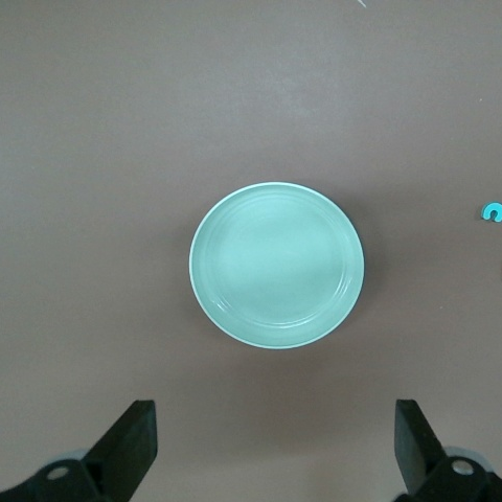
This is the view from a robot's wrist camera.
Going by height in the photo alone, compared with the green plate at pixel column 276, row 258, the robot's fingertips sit lower.
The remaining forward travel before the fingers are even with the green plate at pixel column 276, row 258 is 31.7 cm.
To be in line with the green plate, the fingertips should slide 2.1 cm left.
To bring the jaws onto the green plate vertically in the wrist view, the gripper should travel 3.1 cm up.
